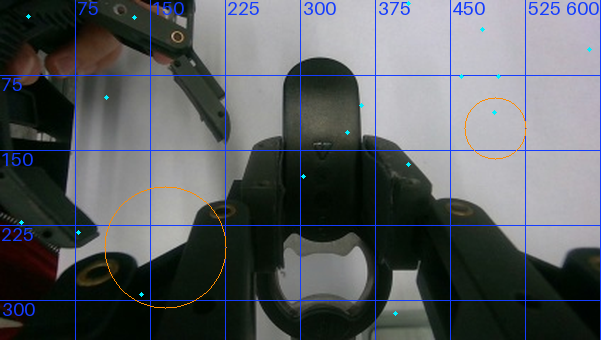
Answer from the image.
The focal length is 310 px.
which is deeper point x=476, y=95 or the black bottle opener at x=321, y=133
point x=476, y=95
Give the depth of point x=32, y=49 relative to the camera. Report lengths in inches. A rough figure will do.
5
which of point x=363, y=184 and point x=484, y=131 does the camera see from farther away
point x=484, y=131
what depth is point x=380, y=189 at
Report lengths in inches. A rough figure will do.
3
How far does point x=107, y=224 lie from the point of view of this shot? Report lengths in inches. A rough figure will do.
8
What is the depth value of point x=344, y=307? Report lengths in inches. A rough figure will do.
4
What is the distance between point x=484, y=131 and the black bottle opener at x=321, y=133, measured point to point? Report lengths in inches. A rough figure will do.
5
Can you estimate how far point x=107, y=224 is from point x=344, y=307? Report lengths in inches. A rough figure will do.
7
